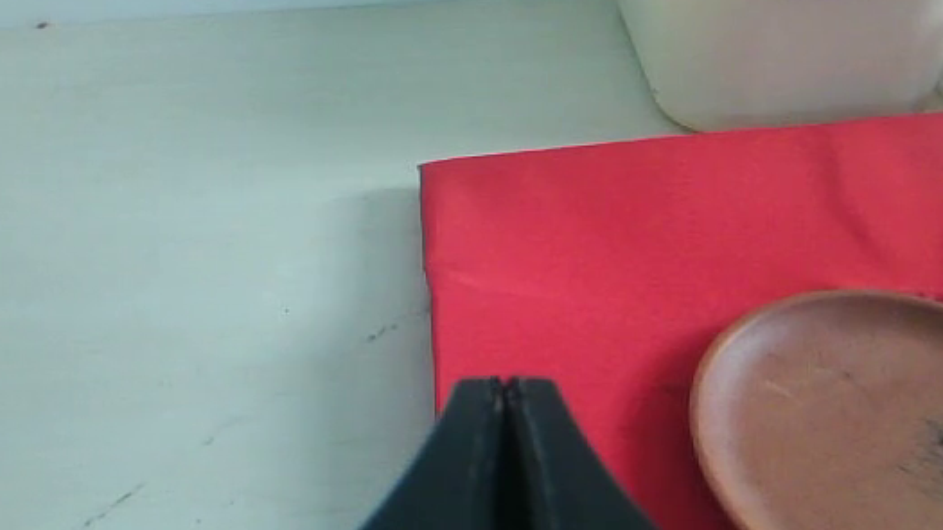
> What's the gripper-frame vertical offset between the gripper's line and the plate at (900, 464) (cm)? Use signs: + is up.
-11.0
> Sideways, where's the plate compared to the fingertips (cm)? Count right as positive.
12.9
